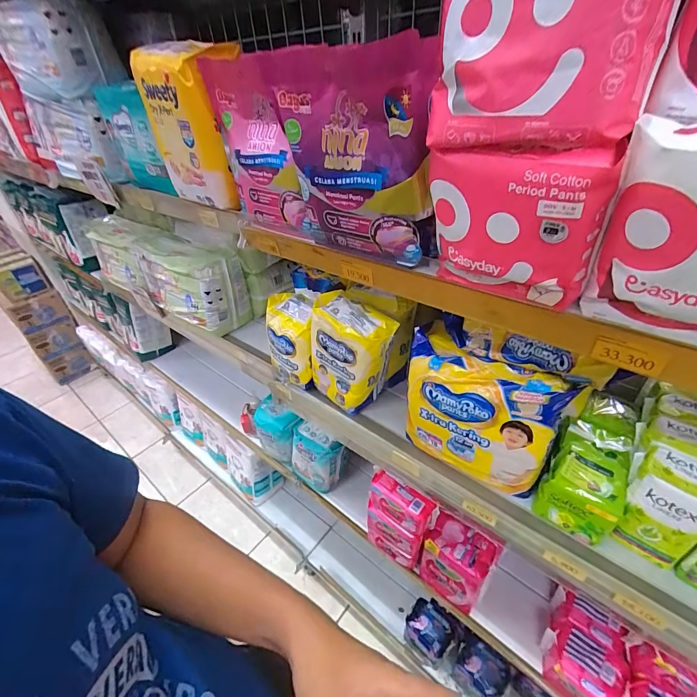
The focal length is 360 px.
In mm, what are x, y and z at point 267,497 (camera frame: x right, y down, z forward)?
(-326, 597, 1466)

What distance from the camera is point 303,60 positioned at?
0.369 meters

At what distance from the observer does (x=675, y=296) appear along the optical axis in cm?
25.9

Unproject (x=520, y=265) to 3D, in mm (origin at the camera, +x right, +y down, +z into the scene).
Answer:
(149, -73, 317)

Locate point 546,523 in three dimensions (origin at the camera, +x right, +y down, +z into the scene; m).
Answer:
(0.296, 0.261, 0.544)

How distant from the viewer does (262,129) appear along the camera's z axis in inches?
19.69

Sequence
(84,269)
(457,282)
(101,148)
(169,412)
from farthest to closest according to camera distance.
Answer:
(169,412)
(84,269)
(101,148)
(457,282)

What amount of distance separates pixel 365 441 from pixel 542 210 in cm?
51.6

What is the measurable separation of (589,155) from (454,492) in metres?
0.497

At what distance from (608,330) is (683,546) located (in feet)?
1.167

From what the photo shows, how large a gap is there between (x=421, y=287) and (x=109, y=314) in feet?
5.746

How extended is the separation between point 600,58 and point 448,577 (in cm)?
81.2

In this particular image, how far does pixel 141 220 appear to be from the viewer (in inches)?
47.51

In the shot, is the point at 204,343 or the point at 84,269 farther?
the point at 84,269

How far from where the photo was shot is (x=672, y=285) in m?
0.256

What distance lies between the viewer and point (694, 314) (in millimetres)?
260

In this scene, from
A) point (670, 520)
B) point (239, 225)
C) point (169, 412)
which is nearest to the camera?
point (670, 520)

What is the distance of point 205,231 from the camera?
1.013 meters

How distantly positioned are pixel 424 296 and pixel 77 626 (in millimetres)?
385

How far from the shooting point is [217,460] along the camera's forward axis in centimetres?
161.3

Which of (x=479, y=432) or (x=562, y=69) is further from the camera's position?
(x=479, y=432)

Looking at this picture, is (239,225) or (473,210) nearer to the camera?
(473,210)

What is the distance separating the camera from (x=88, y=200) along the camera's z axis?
139.7 centimetres
